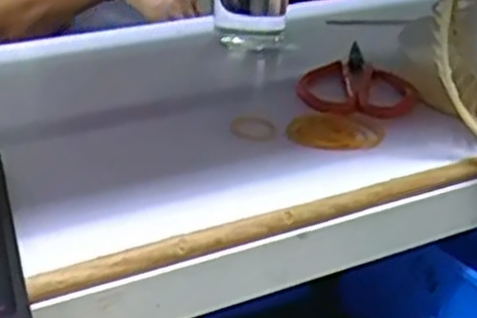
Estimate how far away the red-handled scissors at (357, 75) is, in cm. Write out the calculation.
Opposite edges: (296, 91), (418, 92)
Actual size across the line of sight ~ 9.2 cm
Apparent size = sqrt((418 - 296)**2 + (92 - 91)**2) = 122 px
Focal length ~ 790 px
Distance from the camera = focal length * actual size / apparent size = 790 * 9.2 / 122 = 59.6 cm
